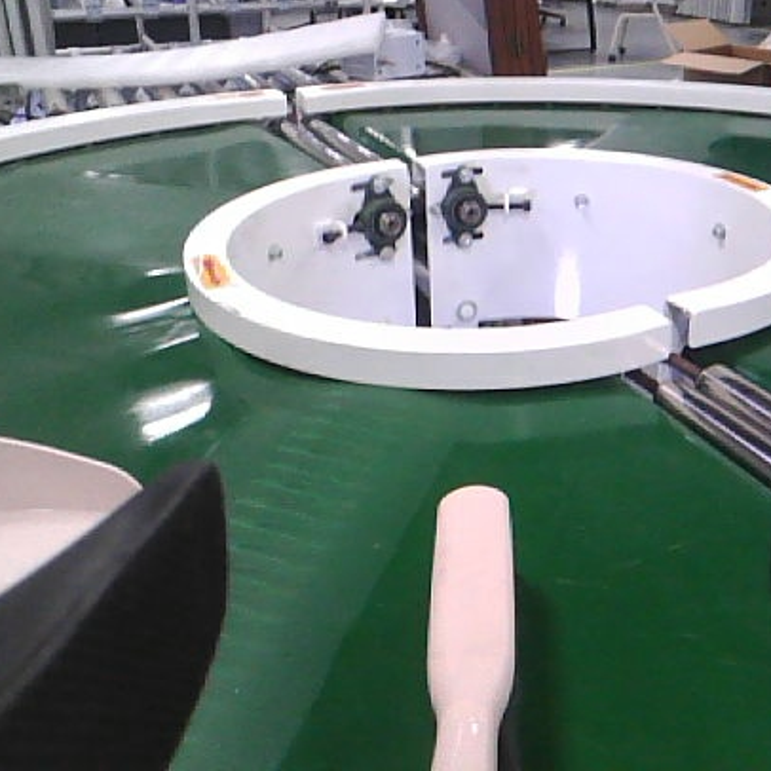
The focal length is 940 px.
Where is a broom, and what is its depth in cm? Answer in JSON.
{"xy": [470, 602], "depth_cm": 42.2}
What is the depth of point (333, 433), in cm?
66.1
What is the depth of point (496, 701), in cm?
36.9
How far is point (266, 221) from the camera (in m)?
1.034
